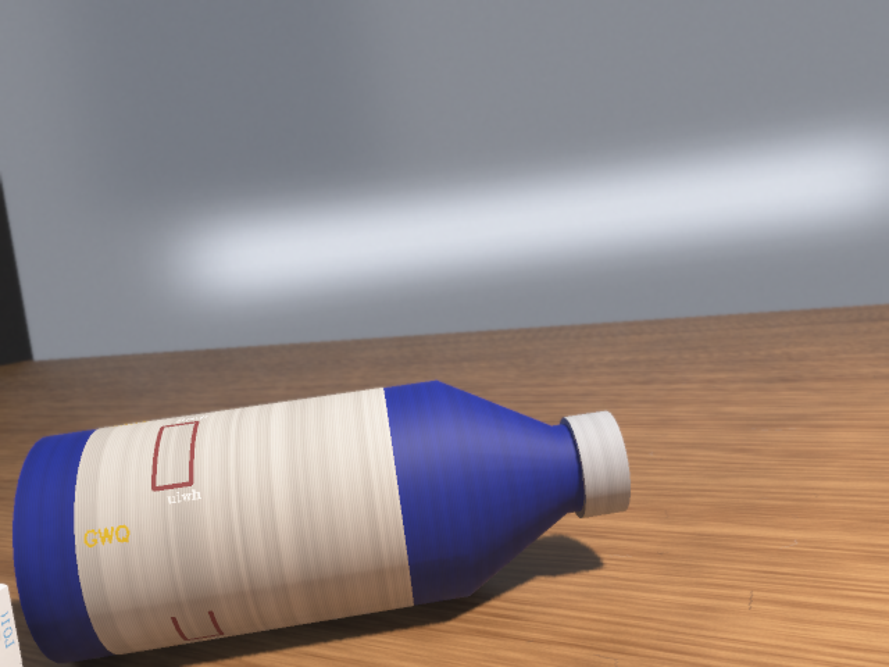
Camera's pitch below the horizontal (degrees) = 6
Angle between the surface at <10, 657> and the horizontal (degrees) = 90
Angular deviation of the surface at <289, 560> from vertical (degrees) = 7
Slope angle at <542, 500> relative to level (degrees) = 81
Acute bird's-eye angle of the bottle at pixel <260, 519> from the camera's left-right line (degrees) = 6
